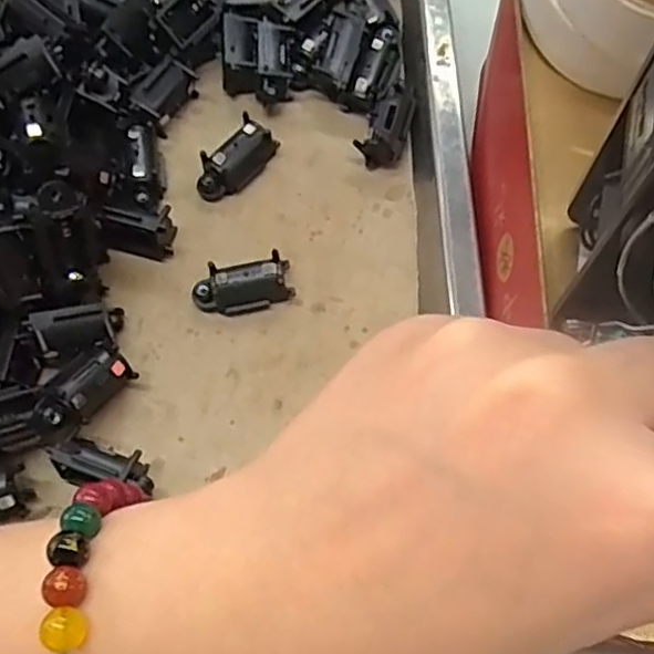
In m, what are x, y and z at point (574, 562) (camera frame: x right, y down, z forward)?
(0.038, 0.036, 0.101)

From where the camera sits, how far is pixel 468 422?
0.109m

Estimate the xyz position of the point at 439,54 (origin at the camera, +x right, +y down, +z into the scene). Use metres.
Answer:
(0.045, -0.107, 0.283)

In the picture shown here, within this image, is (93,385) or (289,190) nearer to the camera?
(93,385)

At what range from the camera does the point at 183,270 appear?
0.881ft

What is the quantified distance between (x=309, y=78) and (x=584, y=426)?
23.2 cm

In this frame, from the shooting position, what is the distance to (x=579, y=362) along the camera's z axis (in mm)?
111

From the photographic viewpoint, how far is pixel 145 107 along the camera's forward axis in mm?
282

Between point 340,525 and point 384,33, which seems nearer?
point 340,525

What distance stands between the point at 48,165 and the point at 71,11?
0.270 feet

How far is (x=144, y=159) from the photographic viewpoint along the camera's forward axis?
276 millimetres

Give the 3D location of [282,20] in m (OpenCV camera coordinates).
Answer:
(-0.018, -0.124, 0.294)

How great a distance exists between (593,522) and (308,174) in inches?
8.28

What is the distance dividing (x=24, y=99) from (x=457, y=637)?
8.94 inches

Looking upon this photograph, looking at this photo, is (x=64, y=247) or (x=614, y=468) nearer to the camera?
(x=614, y=468)

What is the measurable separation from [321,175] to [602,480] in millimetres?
206

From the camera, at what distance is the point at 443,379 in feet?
0.377

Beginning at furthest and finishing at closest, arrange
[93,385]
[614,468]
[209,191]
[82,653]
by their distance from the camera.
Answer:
1. [209,191]
2. [93,385]
3. [82,653]
4. [614,468]

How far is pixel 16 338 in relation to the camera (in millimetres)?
241

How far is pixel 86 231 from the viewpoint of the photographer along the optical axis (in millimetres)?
240

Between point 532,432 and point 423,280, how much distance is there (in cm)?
15.9

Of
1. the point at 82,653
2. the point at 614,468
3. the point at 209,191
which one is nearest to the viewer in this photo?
the point at 614,468

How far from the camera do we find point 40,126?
9.26 inches
